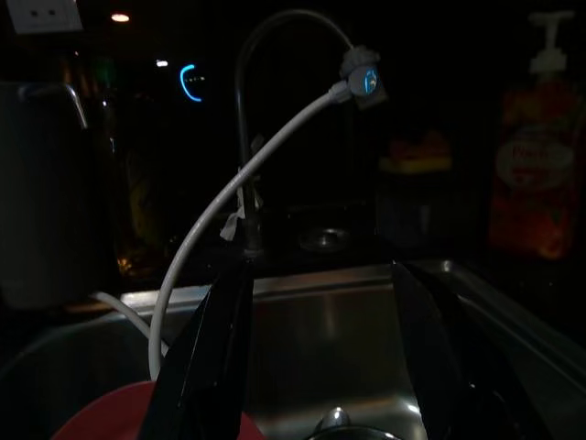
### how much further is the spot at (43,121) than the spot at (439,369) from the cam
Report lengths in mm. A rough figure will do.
Around 290 mm, I think.

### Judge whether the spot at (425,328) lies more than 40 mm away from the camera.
Yes.

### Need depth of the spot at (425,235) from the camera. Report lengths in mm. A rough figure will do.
Maybe 499 mm.

